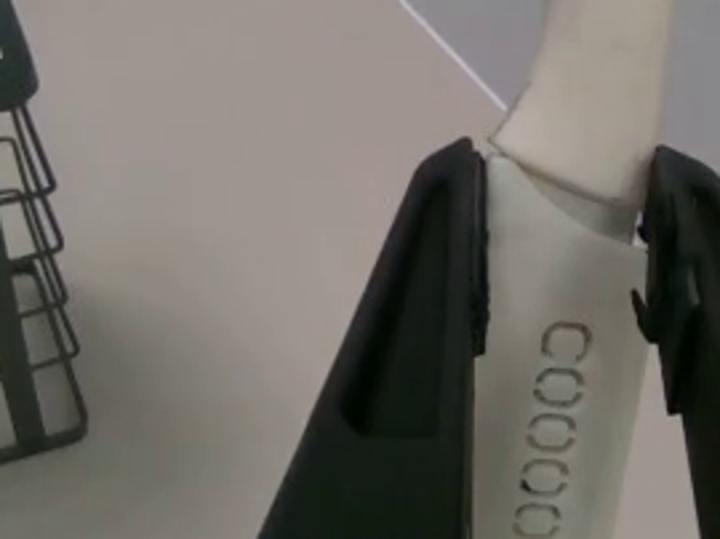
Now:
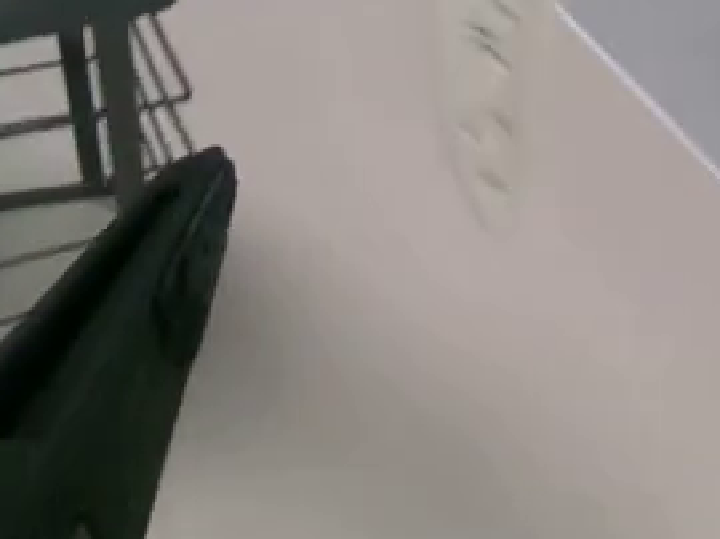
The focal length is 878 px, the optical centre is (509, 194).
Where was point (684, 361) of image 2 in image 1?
hidden
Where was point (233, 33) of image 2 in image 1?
[141, 108]
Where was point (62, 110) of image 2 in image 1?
out of view
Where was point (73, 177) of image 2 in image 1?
out of view
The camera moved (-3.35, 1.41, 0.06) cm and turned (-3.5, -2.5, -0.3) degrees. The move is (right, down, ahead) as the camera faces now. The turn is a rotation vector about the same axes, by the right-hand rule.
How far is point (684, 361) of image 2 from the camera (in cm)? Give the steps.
Same point in image 1: hidden, so can't triangulate
Depth by eye ≈ 49.9 cm
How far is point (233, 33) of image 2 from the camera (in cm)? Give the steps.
Same point in image 1: (141, 108)
Lens distortion: small
Without the rotation = (141, 108) rotated by (3.5, 2.5, 0.3) degrees = (183, 54)
Shift in x = 183 - 233 = -50 px
Pixels from centre = 183 - 509 = -326 px
Depth = (focal length × move right - pixels from centre × move ahead) / shift = (878 × (-3.35) - (-326) × 0.06) / (-50) = (-2941.3 - (-19.56)) / (-50) = -2921.74 / (-50) = 58.4 cm
